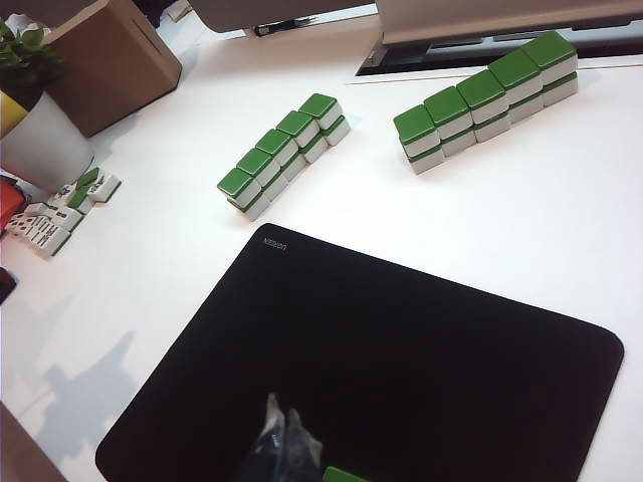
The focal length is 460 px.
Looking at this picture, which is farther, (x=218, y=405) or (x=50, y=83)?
(x=50, y=83)

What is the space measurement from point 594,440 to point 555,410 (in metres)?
0.025

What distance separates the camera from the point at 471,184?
42.1 cm

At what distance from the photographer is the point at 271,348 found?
16.16 inches

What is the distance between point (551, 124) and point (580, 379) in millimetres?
239

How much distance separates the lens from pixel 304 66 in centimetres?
70.6

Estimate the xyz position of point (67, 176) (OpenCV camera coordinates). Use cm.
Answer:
(-47.5, -11.6, 84.0)

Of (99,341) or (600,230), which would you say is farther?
(99,341)

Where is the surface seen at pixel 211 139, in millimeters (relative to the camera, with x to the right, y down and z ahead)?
(-179, -156, 708)

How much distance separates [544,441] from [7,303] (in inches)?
29.41

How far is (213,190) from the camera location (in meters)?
0.619

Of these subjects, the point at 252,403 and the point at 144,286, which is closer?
the point at 252,403

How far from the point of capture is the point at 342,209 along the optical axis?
482 millimetres

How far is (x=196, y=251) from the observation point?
1.820ft

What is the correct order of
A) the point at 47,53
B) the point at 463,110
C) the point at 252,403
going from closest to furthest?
the point at 252,403 → the point at 463,110 → the point at 47,53

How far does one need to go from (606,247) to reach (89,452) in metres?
0.488

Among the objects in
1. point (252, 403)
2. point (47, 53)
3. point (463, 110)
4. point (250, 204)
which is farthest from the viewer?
point (47, 53)

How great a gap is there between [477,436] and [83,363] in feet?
1.454

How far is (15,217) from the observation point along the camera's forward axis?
823 mm

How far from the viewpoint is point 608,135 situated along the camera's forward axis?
0.385 m

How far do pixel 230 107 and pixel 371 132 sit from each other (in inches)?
11.98

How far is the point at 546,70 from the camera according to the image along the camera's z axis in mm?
406

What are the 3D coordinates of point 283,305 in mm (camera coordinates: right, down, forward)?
(-41, 63, 435)
